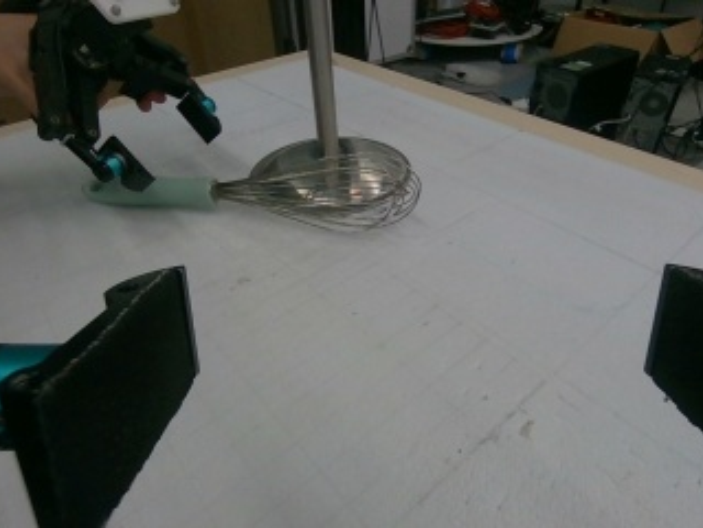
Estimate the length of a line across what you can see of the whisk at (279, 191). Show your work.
Actual span ~ 29.3 cm
Opposite edges: (84, 191), (420, 191)
Apparent span = 420 - 84 = 336 px
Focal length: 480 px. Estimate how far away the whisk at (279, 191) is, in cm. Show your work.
Distance from the camera = focal length * actual span / apparent span = 480 * 29.3 / 336 = 41.9 cm
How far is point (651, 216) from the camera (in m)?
0.367
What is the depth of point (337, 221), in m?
0.378
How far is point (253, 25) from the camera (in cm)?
195.4
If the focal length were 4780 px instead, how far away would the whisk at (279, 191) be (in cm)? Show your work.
Distance from the camera = focal length * actual span / apparent span = 4780 * 29.3 / 336 = 416.8 cm
